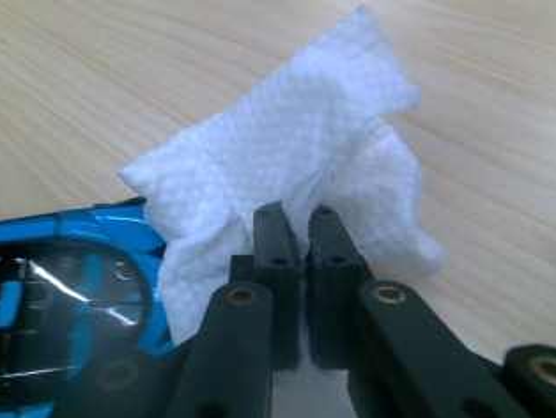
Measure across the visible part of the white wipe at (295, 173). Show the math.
Physical span ≈ 6.8 cm
Edges: (148, 221), (399, 140)
Span in pixels = √((399 − 148)² + (221 − 140)²) = 264 px
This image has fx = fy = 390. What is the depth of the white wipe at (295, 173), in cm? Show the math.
Distance from the camera = focal length × physical span ÷ span in pixels = 390 × 6.8 ÷ 264 = 10.0 cm
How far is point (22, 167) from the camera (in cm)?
16.1
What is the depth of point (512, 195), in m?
0.128
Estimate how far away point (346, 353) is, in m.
0.076
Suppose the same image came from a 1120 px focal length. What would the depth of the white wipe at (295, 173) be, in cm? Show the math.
Distance from the camera = focal length × physical span ÷ span in pixels = 1120 × 6.8 ÷ 264 = 28.8 cm
